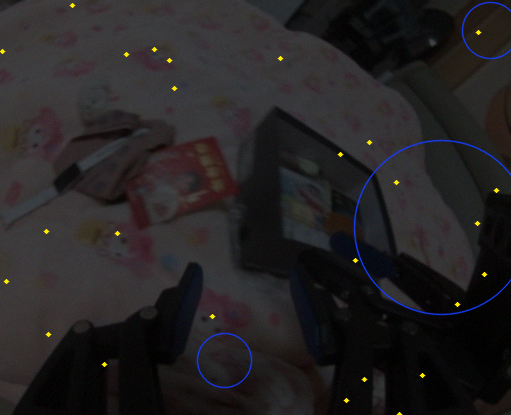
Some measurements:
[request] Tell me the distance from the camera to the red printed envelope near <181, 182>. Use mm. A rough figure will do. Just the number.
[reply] 277
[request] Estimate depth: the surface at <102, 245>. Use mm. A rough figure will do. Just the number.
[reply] 220
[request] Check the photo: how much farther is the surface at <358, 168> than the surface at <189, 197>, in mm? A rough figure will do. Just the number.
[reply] 192
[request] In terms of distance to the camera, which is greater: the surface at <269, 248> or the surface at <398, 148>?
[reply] surface at <398, 148>
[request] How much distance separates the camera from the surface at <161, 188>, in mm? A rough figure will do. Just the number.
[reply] 266
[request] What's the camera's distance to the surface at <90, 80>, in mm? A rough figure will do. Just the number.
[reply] 243
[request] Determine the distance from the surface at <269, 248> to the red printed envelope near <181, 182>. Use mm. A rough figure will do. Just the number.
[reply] 133
